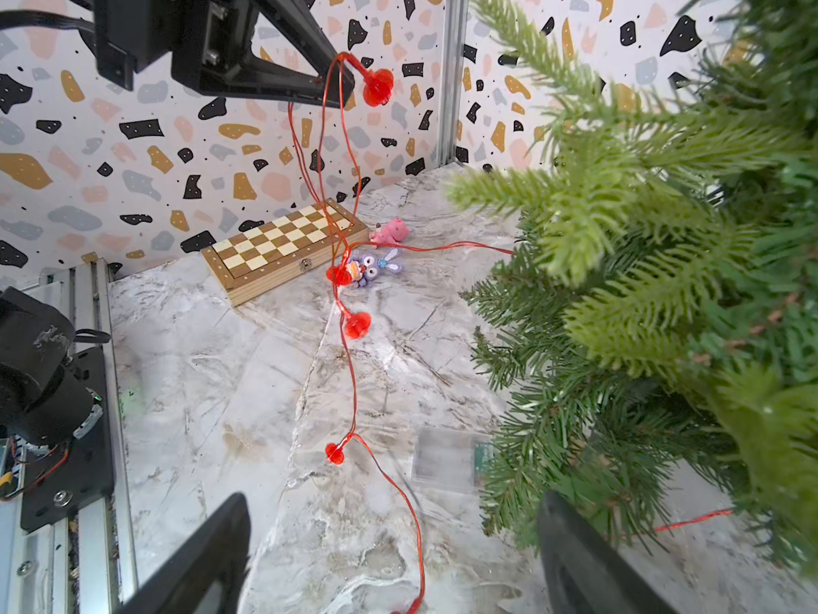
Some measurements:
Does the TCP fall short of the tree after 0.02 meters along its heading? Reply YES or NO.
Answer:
YES
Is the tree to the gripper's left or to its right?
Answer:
right
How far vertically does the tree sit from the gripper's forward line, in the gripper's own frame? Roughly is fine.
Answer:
up: 0.04 meters
